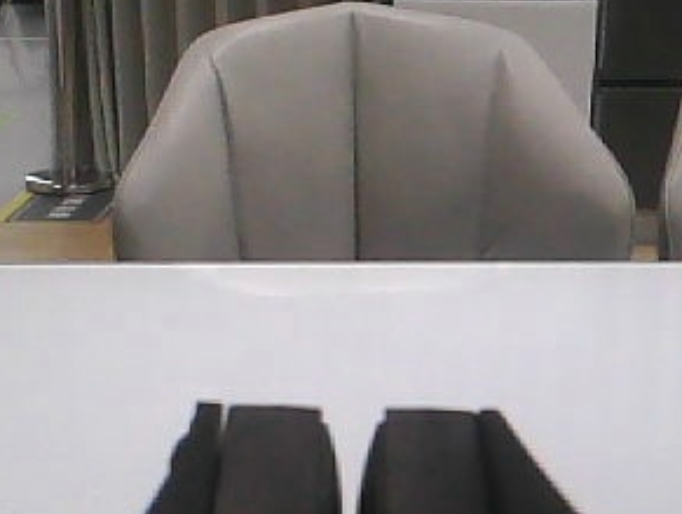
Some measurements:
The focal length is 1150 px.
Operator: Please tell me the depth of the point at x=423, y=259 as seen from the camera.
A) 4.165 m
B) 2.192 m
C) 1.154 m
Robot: C
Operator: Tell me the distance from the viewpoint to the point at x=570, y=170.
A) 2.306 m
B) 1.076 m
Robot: B
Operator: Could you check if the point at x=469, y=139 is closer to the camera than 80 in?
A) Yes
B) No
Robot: A
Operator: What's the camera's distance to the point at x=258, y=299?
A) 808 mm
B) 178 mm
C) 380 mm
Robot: A
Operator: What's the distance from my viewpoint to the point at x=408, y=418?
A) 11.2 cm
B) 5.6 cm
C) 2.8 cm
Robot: A
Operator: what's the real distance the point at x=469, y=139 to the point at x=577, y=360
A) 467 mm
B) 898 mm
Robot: A
